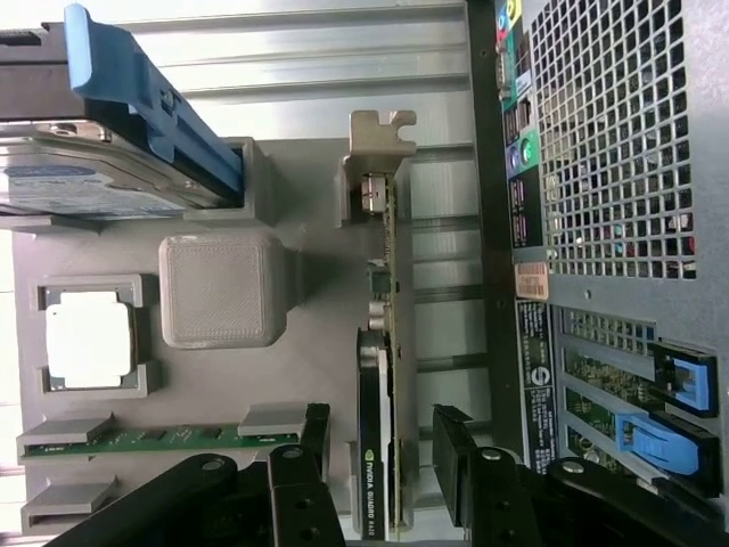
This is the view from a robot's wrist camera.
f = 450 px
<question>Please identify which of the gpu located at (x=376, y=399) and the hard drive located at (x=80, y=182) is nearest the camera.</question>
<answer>The hard drive</answer>
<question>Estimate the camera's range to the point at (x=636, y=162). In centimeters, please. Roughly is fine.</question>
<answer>14 cm</answer>
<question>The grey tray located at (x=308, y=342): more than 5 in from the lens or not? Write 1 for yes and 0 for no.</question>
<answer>1</answer>
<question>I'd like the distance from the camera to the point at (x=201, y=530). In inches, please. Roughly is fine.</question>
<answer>3 in</answer>
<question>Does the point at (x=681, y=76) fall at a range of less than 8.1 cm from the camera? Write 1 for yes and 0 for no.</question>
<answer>0</answer>
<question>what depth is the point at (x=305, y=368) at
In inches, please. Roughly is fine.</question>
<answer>10 in</answer>
